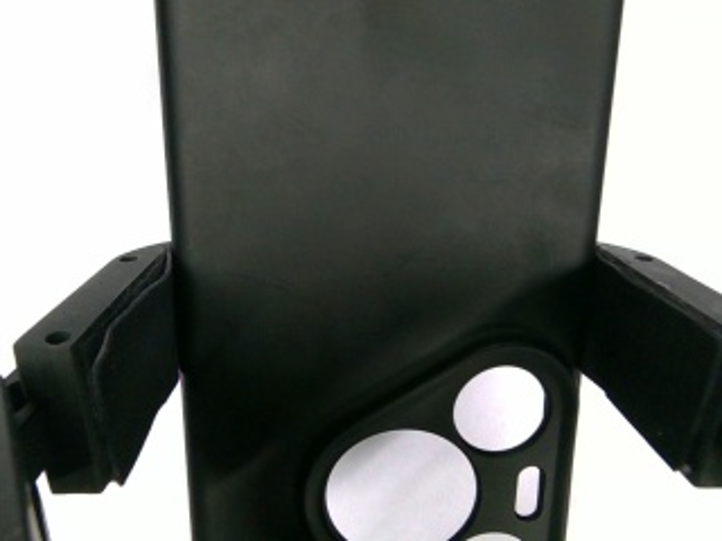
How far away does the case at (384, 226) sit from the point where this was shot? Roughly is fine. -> 0.08 m.
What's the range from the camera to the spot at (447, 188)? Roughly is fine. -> 0.08 m.
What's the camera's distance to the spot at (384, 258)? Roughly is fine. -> 0.08 m.
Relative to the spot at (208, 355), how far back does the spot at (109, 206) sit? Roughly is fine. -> 0.08 m.
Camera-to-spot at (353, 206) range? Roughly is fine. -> 0.08 m.
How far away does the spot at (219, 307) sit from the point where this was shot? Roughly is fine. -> 0.08 m.
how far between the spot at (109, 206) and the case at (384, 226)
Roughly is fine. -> 0.12 m.
